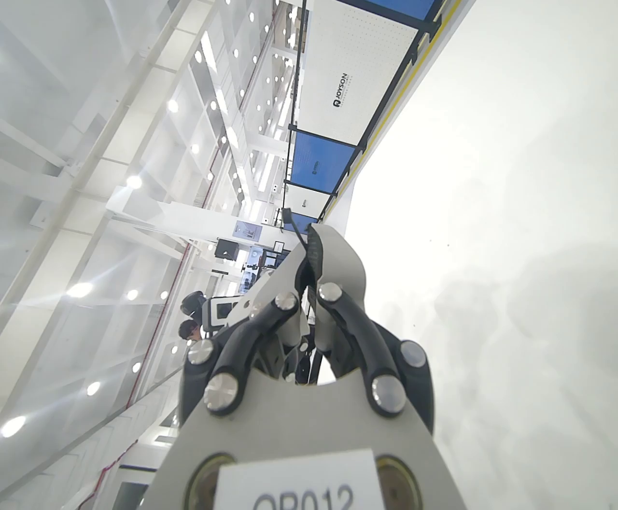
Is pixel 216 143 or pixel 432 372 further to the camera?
pixel 216 143

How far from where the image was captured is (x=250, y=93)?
259.64 inches

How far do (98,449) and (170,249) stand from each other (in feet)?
15.554

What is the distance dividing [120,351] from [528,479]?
303.13 inches

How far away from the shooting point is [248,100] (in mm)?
6587

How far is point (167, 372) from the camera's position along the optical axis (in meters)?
6.752

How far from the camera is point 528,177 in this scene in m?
0.152

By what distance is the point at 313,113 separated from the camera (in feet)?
8.427

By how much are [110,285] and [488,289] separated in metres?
6.684

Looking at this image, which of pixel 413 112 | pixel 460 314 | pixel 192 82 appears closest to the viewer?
pixel 460 314

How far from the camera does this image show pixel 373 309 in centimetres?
33.2

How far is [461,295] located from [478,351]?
44 millimetres

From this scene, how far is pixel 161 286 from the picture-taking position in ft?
20.759

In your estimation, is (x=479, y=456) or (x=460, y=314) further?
(x=460, y=314)

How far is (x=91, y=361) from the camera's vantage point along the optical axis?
467.7 centimetres

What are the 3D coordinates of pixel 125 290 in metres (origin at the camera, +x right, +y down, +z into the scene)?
(-4.578, 1.176, 5.194)

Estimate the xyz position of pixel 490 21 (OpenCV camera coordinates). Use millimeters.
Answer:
(187, -233, 230)

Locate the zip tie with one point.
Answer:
[296,227]
